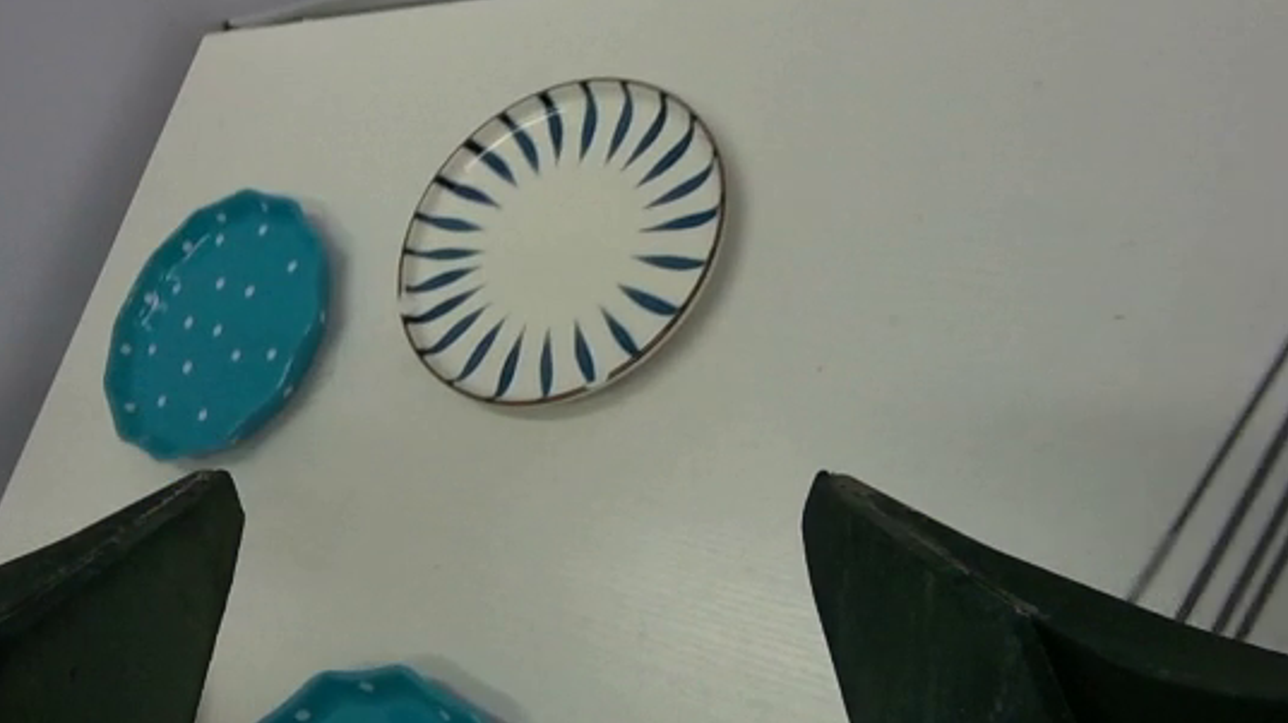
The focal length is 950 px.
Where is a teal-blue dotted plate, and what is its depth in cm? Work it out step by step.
Location: (222, 320)
Edges: (152, 455), (289, 201)
Size in pixels = √((289 - 152)² + (455 - 201)²) = 289 px
True size ≈ 19.3 cm
Depth = focal length × true size / size in pixels = 950 × 19.3 / 289 = 63.4 cm
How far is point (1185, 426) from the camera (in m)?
0.35
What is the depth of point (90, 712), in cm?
10.1
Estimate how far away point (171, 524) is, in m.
0.12
